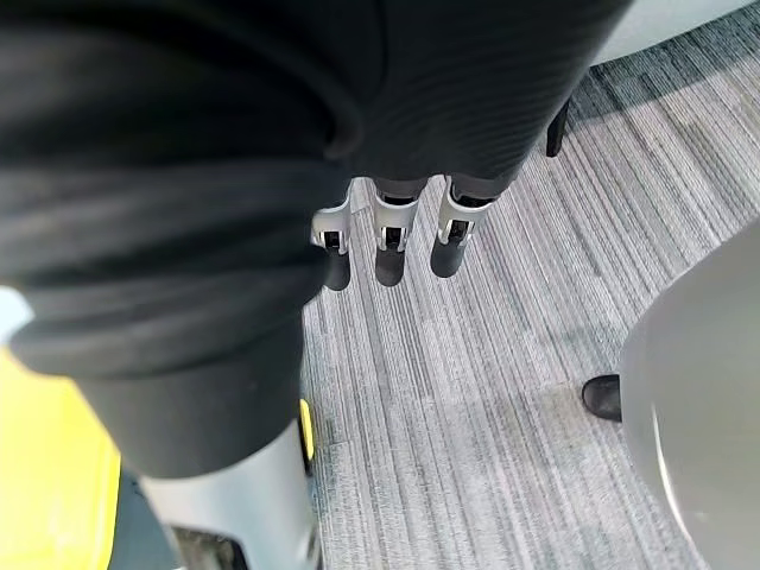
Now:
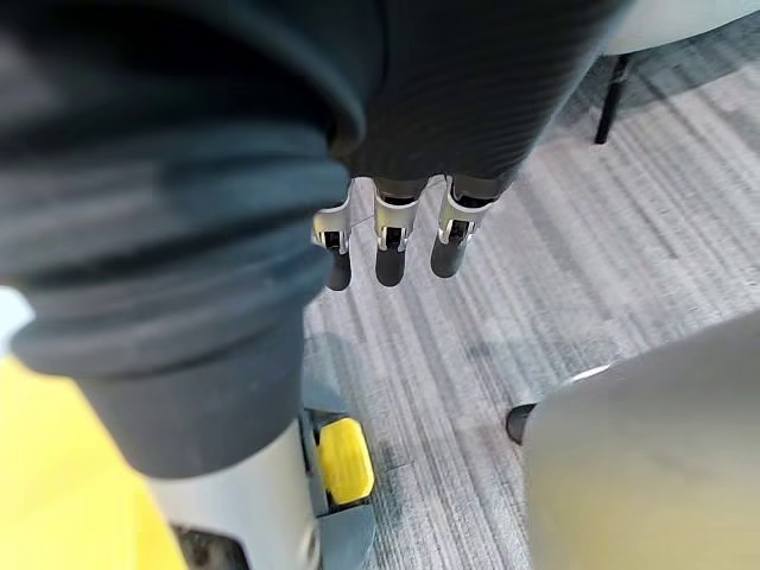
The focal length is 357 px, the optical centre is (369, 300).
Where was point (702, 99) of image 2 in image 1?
[660, 111]
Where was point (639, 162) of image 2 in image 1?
[584, 176]
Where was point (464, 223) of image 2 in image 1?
on the gripper
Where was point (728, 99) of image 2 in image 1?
[687, 111]
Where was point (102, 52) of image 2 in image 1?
on the gripper
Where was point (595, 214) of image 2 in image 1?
[535, 227]
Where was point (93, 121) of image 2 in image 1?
on the gripper
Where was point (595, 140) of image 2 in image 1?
[546, 153]
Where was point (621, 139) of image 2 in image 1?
[572, 152]
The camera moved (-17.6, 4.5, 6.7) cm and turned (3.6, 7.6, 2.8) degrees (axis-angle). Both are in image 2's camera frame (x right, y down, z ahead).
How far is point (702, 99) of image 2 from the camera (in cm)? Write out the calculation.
Same point in image 1: (660, 111)
Lens distortion: too large to triangulate
Estimated depth: about 57.4 cm
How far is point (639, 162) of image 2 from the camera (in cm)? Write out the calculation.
Same point in image 1: (584, 176)
Lens distortion: small
Without the rotation = (584, 176) rotated by (-3.6, -7.6, -2.8) degrees = (515, 199)
Parallax in x = 515 - 639 = -124 px
Pixels from centre = 515 - 369 = 146 px
Depth = (focal length * move right - pixels from centre * move ahead) / parallax = (357 * (-17.6) - 146 * 6.7) / (-124) = (-6283.2 - 978.2) / (-124) = -7261.4 / (-124) = 58.6 cm
